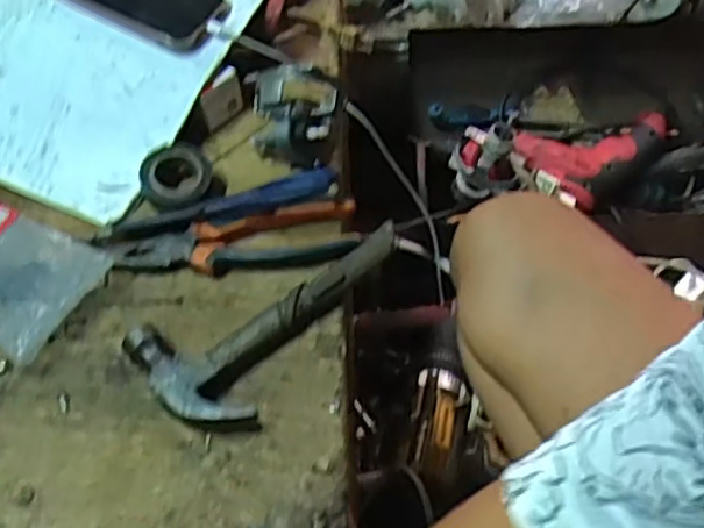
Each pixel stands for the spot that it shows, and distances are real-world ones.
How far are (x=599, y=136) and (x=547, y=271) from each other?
464 mm

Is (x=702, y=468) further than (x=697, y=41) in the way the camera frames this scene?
No

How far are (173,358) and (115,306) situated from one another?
0.269 feet

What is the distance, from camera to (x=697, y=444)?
28.5cm

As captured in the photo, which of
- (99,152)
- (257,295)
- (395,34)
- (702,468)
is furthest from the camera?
(395,34)

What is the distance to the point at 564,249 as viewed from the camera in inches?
21.73

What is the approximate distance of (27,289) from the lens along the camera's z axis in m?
0.59

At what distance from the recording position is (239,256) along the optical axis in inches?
23.34

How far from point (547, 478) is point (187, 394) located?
24.6 centimetres

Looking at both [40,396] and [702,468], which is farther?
[40,396]

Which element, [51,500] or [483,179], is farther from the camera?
[483,179]

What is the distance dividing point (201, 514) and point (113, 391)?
4.45 inches

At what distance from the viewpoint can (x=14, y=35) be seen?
0.68 m

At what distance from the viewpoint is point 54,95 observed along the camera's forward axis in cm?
67.2

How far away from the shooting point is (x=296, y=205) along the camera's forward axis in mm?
614

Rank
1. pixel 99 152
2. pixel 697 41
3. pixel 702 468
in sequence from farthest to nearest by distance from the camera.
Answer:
pixel 697 41 > pixel 99 152 > pixel 702 468

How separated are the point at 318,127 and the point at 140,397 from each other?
247 millimetres

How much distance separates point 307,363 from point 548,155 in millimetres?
470

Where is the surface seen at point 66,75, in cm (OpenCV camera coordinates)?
(-24.5, -16.6, 67.3)

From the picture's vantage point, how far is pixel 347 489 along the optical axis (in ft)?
1.61

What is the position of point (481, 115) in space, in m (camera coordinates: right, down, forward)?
(0.170, -0.195, 0.982)

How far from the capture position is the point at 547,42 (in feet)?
3.09

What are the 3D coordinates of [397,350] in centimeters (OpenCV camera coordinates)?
(5.1, 9.0, 82.8)
